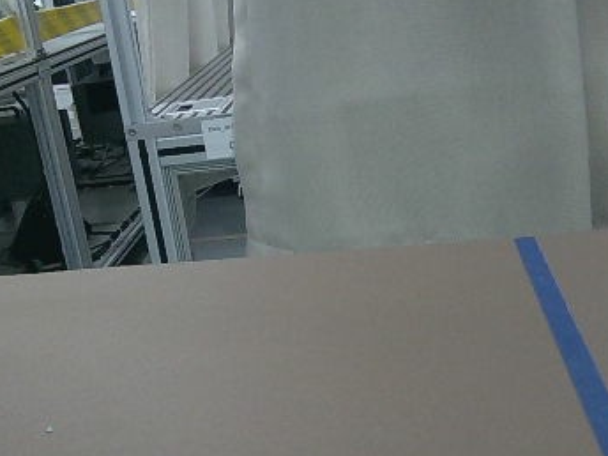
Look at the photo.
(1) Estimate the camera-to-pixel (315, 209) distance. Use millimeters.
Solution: From where the picture was taken, pixel (315, 209) is about 706 mm away.
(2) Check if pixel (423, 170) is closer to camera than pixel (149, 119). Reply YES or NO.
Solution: YES
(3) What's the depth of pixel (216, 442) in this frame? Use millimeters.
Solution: Pixel (216, 442) is at a depth of 309 mm.
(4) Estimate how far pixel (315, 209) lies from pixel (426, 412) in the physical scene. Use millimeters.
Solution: In the real scene, pixel (426, 412) and pixel (315, 209) are separated by 404 mm, point to point.
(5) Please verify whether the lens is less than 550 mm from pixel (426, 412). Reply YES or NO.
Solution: YES
